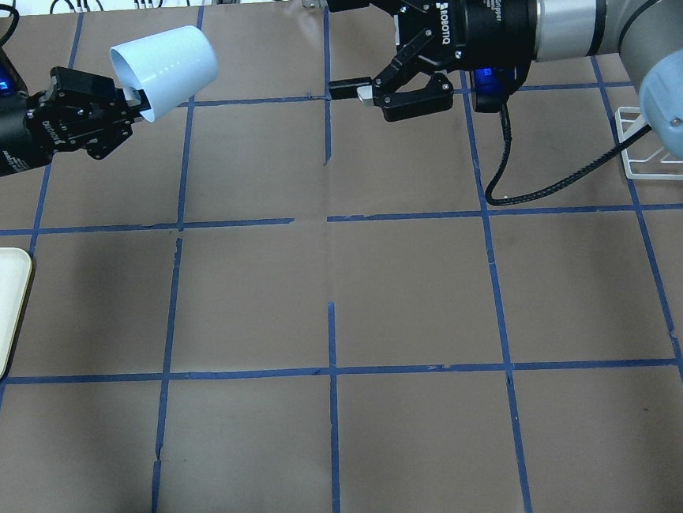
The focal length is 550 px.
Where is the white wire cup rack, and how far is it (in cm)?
(643, 160), 89.2 cm
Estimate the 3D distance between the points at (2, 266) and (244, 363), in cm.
42.4
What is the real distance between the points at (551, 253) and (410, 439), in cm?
35.0
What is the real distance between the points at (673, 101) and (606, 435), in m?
0.548
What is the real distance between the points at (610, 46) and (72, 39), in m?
0.981
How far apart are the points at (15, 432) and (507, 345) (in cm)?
70.5
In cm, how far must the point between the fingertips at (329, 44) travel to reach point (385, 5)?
6.4
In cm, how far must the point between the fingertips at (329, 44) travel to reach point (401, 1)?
7.2
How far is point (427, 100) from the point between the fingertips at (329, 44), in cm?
10.8
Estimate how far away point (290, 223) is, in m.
0.884
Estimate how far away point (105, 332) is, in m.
0.828
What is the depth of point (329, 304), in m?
0.827
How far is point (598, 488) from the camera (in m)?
0.710
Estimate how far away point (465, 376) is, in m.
0.770
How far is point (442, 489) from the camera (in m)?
0.715
